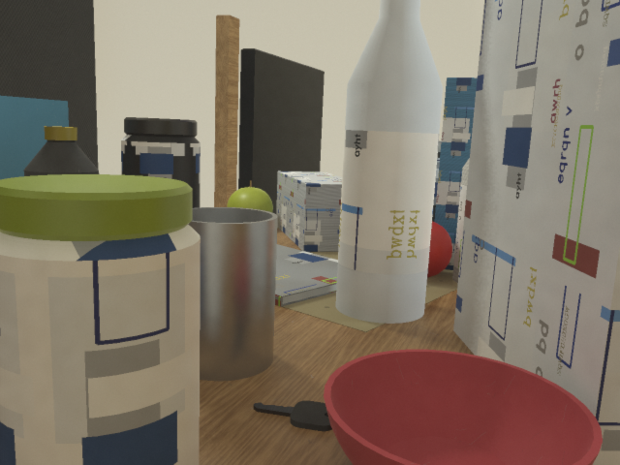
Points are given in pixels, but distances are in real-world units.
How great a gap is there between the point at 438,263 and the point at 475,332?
0.180 metres

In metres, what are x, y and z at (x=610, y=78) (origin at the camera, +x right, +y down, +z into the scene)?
(0.128, -0.065, 0.235)

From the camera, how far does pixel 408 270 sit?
1.431ft

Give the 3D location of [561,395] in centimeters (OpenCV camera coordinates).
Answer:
(11.3, 7.3, 24.8)

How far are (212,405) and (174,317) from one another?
129 millimetres

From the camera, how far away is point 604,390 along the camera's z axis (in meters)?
0.237

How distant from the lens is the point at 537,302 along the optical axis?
0.295 meters

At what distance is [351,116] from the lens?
43.3 centimetres

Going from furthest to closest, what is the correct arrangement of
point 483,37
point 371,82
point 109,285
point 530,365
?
point 371,82 → point 483,37 → point 530,365 → point 109,285

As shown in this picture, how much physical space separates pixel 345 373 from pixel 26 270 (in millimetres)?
151

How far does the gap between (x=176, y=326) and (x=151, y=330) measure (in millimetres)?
11

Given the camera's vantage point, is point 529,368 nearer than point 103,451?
No

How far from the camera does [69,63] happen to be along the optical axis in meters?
4.583

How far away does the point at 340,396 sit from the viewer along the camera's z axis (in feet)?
0.834

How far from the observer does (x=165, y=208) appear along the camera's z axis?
0.183 m

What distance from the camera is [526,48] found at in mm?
317

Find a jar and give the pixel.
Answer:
(99, 321)
